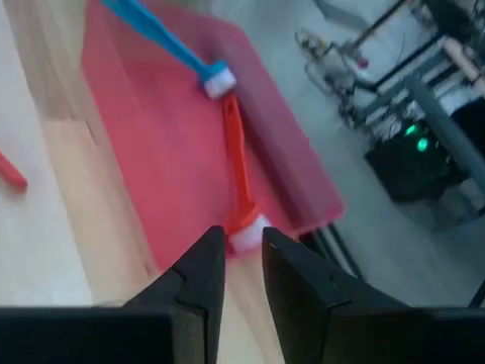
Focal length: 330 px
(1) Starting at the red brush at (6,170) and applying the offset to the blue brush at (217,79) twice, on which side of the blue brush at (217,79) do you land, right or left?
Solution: right
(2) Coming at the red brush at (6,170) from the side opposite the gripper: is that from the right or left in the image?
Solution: left
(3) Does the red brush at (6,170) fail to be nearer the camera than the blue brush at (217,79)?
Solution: no
